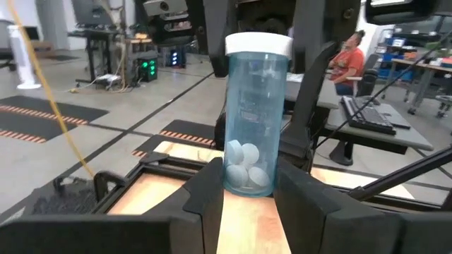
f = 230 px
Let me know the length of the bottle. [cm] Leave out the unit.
6.5
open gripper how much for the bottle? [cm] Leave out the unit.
2.3
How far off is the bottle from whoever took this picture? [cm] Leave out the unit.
8.3
